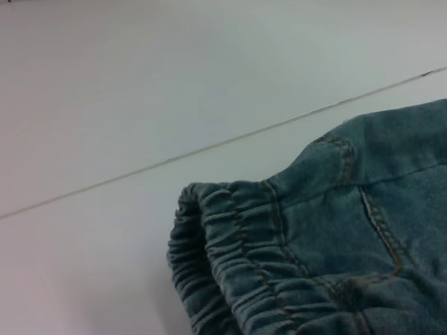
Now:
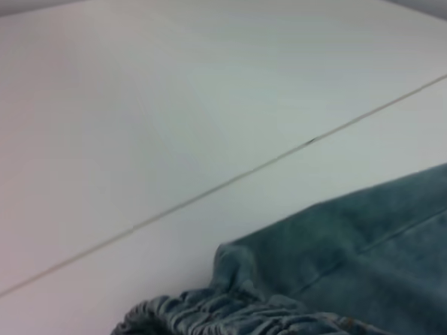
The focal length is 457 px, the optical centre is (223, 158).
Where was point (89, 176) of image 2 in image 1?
[190, 99]
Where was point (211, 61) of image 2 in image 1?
[306, 15]
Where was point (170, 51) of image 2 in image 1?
[263, 8]
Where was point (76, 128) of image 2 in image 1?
[175, 64]
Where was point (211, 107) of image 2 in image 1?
[307, 50]
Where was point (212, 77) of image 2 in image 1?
[308, 27]
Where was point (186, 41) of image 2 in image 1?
[280, 1]
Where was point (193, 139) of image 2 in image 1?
[290, 73]
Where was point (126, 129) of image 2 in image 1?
[223, 65]
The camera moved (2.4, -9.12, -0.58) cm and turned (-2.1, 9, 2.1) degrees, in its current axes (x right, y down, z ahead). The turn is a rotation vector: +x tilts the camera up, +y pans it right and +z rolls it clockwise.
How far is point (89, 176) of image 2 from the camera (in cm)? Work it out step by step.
Match in image 1: (190, 99)
Lens distortion: small
Corrected for the turn = (190, 99) rotated by (2.1, -9, -2.1) degrees = (113, 83)
Shift in y = 83 - 176 = -93 px
Pixels from centre = 83 - 158 = -75 px
Depth = (focal length * move down - pixels from centre * move ahead) / shift = (457 * (-9.12) - (-75) * (-0.58)) / (-93) = (-4167.84 - 43.5) / (-93) = -4211.34 / (-93) = 45.3 cm
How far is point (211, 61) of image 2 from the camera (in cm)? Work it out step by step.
Match in image 1: (306, 15)
Lens distortion: small
Corrected for the turn = (306, 15) rotated by (2.1, -9, -2.1) degrees = (228, -3)
Shift in y = -3 - 61 = -64 px
Pixels from centre = -3 - 158 = -161 px
Depth = (focal length * move down - pixels from centre * move ahead) / shift = (457 * (-9.12) - (-161) * (-0.58)) / (-64) = (-4167.84 - 93.38) / (-64) = -4261.22 / (-64) = 66.6 cm
